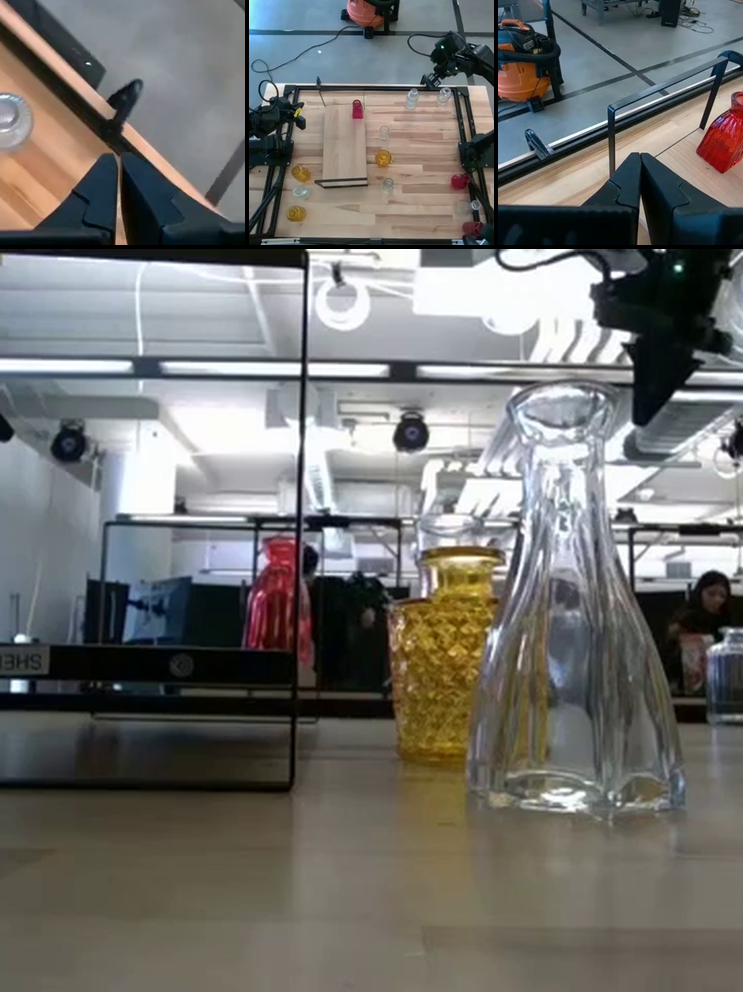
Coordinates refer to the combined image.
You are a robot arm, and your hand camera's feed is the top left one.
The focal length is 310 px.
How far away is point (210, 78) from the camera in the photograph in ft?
5.178

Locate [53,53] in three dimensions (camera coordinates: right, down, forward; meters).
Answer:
(-0.095, -0.095, 0.411)

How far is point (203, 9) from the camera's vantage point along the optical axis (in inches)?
64.16

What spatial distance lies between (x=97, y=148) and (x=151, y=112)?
3.376ft

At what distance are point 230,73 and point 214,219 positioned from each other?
1.668 m

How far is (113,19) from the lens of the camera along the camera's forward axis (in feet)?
4.702

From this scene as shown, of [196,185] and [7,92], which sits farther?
[196,185]

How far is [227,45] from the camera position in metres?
1.648

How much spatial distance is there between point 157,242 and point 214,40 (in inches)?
66.37

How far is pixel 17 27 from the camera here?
394 millimetres

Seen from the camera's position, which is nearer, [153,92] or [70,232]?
[70,232]

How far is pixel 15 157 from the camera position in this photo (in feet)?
1.245

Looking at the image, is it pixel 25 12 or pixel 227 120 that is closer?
pixel 25 12

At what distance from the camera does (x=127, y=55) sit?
143.2cm

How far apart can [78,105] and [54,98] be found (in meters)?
0.035

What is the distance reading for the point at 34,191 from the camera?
382 millimetres

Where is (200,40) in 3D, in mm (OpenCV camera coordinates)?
(387, -418, 1592)
